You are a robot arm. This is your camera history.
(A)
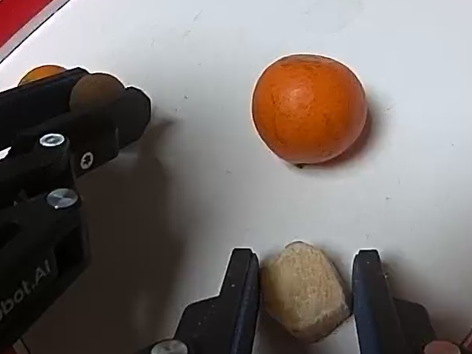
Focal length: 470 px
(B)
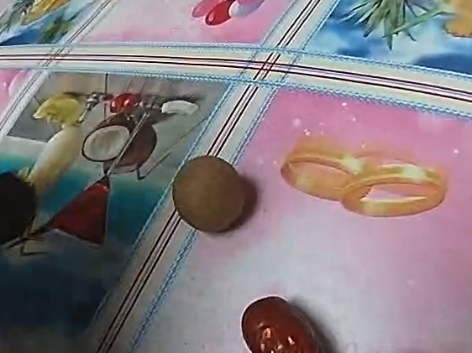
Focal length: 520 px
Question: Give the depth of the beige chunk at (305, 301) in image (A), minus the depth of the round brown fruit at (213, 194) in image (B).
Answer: -4 cm

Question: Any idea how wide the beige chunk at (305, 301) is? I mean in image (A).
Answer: 2 cm

